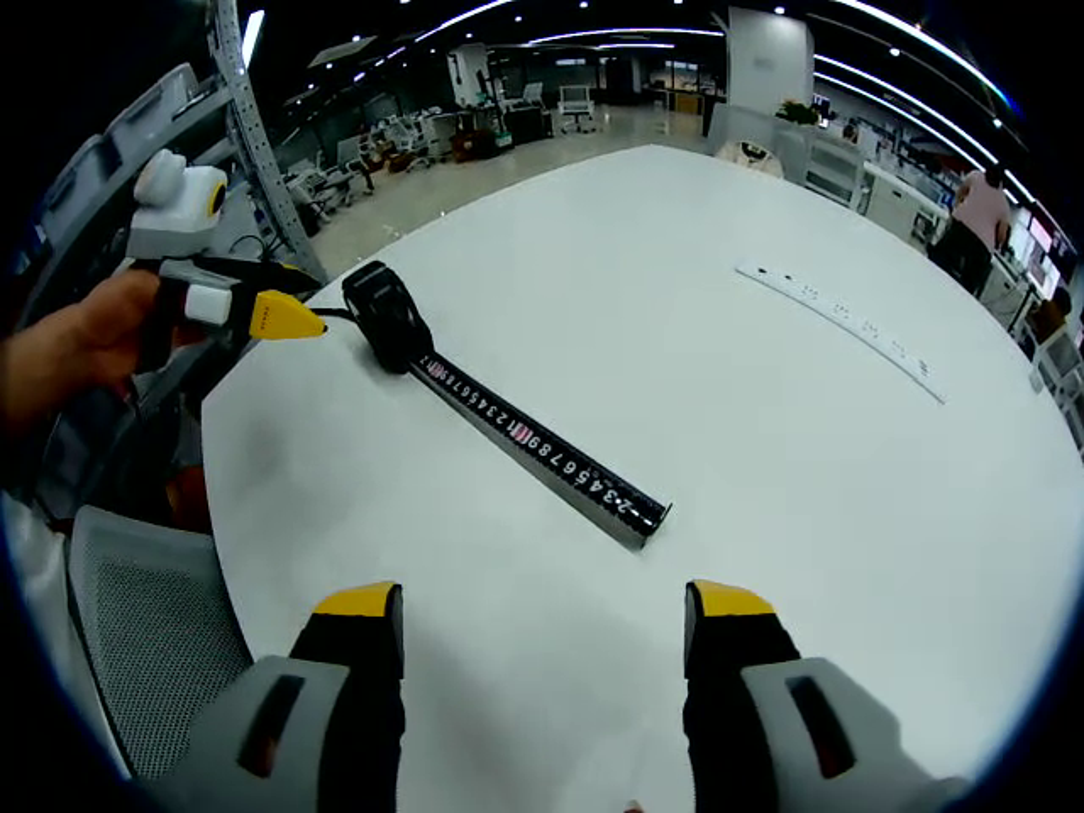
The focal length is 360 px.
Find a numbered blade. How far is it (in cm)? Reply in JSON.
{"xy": [578, 478], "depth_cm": 20.4}
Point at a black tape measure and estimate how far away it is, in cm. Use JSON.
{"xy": [385, 314], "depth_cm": 25.6}
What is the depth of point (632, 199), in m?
0.480
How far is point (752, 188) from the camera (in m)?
0.529
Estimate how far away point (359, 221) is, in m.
2.787
